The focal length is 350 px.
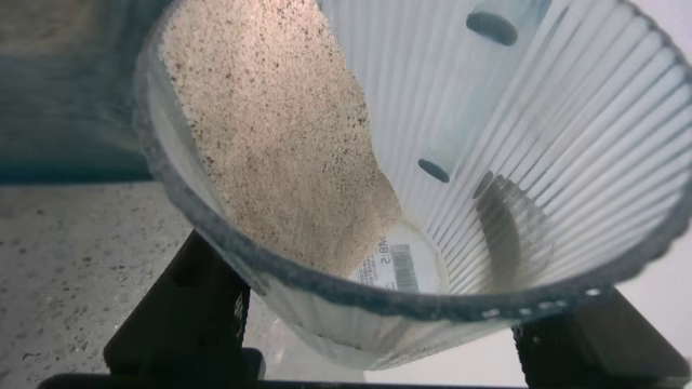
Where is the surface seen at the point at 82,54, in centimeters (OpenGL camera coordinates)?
(-10.8, 6.0, -14.4)

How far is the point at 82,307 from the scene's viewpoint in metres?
0.162

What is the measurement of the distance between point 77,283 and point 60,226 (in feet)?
0.095

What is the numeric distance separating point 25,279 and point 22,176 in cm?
4.1

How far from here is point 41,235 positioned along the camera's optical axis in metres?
0.142

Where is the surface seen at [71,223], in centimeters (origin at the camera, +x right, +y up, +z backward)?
(-11.9, -1.1, -15.2)

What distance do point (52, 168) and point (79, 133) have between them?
0.018 meters

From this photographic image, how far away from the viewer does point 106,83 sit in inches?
6.15

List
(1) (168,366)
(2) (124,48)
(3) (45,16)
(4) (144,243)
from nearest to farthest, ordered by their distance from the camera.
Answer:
(1) (168,366), (3) (45,16), (2) (124,48), (4) (144,243)

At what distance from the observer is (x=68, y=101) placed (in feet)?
0.471

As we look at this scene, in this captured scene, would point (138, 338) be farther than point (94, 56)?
No

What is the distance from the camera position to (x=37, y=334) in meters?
0.146

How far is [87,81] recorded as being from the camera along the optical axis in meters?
0.149

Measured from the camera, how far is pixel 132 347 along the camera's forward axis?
0.210ft

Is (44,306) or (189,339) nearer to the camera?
(189,339)

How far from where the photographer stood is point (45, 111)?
137 millimetres

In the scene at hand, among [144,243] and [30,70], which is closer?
[30,70]

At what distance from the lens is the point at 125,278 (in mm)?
182

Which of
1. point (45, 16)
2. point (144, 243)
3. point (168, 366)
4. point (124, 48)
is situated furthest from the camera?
point (144, 243)

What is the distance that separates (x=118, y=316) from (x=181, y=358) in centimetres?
15.0

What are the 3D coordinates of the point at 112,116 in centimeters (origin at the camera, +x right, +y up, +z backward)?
(-10.7, 3.8, -16.2)

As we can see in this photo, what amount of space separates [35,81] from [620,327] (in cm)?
19.7

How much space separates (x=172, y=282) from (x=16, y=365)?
0.409 feet
